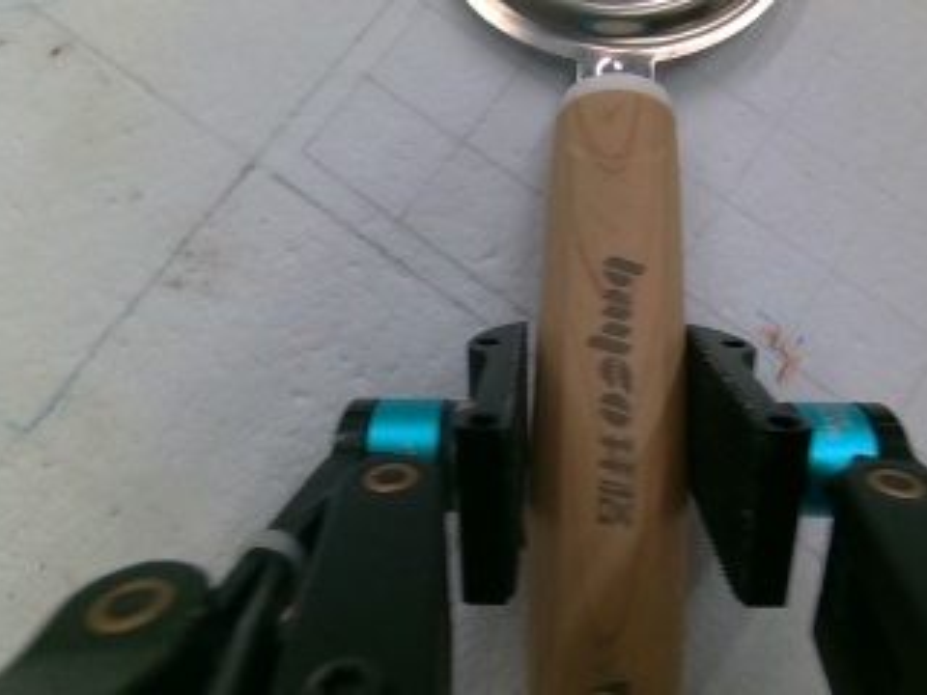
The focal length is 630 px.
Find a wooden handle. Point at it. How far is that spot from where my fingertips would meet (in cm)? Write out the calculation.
Where the fingertips would meet: at (598, 388), depth ≈ 11.4 cm
Wooden handle: at (606, 502), depth ≈ 7.6 cm
Forward = object depth - fingertip depth = 7.6 - 11.4 = -3.8 cm
Right of the fingertips ≈ -0.2 cm
Down from the fingertips ≈ 1.1 cm
Total distance = √(forward² + right² + down²) = √((-3.8)² + (-0.2)² + 1.1²) = 4.0 cm
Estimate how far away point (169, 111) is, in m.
0.124
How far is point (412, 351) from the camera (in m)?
0.116
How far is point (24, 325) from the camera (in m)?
0.117
